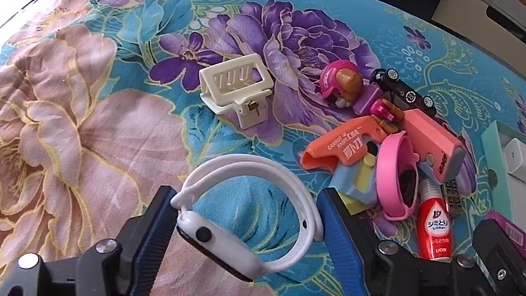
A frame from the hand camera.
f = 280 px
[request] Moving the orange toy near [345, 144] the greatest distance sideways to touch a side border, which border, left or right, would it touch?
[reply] Left
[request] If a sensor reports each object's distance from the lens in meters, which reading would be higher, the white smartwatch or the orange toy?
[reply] The orange toy
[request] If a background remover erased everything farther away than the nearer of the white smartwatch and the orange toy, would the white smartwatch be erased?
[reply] No
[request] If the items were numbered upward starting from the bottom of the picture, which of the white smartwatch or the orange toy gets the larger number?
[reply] The orange toy
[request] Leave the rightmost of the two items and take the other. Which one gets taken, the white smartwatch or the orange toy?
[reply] The white smartwatch
